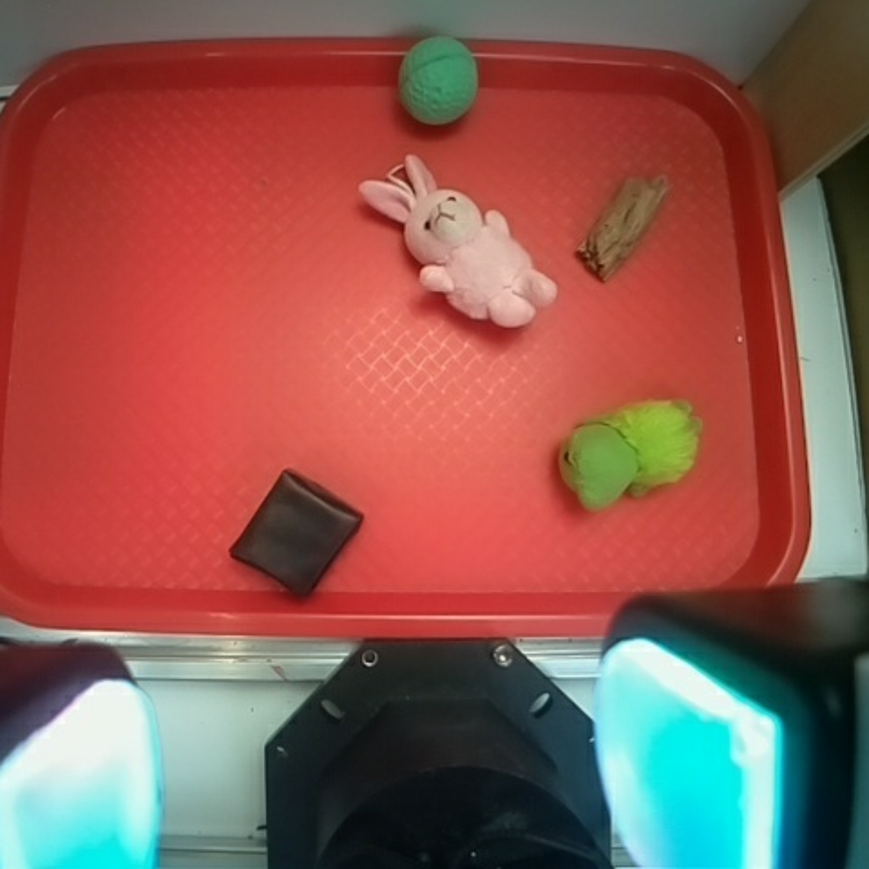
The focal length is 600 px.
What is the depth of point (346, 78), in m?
0.313
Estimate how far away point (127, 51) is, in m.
0.303
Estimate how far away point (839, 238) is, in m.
0.322
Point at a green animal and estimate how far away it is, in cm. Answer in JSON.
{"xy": [627, 453], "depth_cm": 26.9}
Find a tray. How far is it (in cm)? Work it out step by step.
Location: (194, 361)
Edges: (376, 40), (381, 634)
Apparent size = sqrt((381 - 376)^2 + (634 - 40)^2) = 594 px
Actual size: about 30.2 cm
Depth = focal length * actual size / apparent size = 600 * 30.2 / 594 = 30.5 cm
